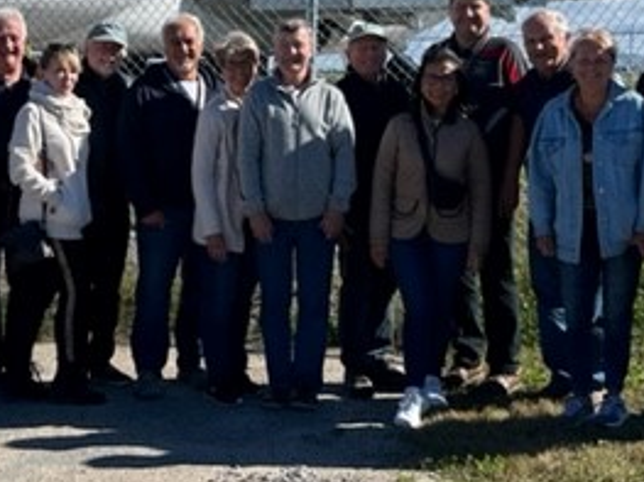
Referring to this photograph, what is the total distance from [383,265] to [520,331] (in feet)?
4.19

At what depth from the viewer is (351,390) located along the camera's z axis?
663 cm

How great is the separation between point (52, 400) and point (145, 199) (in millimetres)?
1039

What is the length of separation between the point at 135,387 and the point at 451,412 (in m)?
1.50

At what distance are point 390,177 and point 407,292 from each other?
516mm

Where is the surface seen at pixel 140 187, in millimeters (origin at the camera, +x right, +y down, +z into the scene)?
(-843, -250, 6435)

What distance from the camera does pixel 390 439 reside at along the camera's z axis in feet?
19.4

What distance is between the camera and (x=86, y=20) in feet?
57.9

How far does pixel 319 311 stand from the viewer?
20.6ft

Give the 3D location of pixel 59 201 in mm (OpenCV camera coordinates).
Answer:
(-1188, -176, 6238)

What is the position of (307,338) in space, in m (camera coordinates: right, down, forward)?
(-0.07, 0.44, 6.33)

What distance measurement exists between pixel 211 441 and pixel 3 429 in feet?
3.02

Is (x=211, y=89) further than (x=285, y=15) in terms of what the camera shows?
No

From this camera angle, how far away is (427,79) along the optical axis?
6174mm

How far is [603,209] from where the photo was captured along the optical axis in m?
5.98

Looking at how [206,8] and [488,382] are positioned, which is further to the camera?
[206,8]

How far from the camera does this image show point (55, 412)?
20.6 feet

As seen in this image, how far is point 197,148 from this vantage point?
20.7ft

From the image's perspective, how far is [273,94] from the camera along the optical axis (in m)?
6.14

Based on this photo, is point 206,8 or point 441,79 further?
point 206,8

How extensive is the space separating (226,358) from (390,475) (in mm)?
1296
